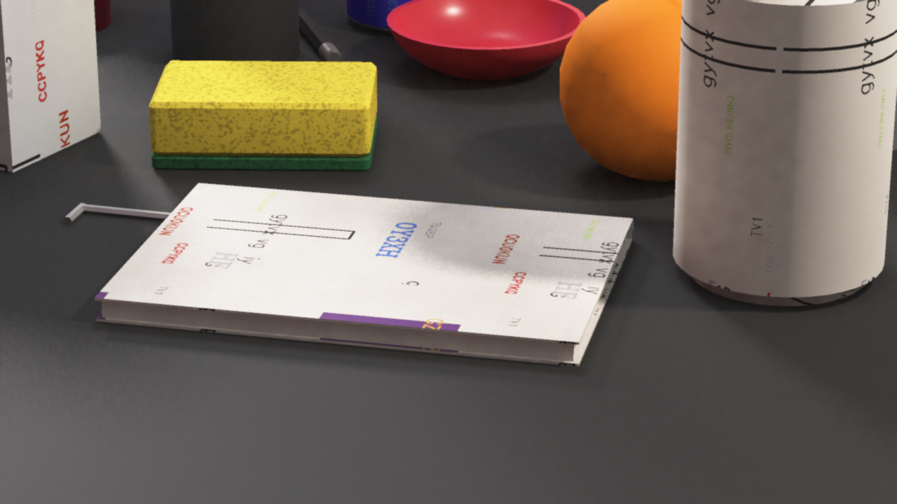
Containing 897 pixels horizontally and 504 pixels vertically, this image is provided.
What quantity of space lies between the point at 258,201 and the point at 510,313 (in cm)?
14.4

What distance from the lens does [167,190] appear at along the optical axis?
1.012m

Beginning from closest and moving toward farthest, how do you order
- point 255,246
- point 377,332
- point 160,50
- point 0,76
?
point 377,332, point 255,246, point 0,76, point 160,50

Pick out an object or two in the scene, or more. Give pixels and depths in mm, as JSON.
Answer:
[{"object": "bowl", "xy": [485, 31], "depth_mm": 1188}, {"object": "sponge", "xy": [264, 116], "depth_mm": 1023}]

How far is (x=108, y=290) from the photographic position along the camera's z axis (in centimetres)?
89.3

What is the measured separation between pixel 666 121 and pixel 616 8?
0.053 metres

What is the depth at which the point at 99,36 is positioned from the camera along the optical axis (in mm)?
1205

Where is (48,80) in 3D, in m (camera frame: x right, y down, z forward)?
(-0.166, -0.071, 1.038)

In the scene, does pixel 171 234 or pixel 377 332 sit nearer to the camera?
pixel 377 332

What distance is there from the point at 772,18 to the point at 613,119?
139 mm

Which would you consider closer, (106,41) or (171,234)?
(171,234)

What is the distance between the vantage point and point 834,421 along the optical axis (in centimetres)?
81.5

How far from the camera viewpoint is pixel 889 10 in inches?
34.27

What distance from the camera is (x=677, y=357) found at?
2.827 ft

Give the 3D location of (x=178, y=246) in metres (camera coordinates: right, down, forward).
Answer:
(-0.100, -0.002, 0.931)

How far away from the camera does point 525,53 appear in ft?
3.663

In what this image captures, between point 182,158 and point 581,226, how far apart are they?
18.2cm

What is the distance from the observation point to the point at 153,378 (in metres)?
0.846
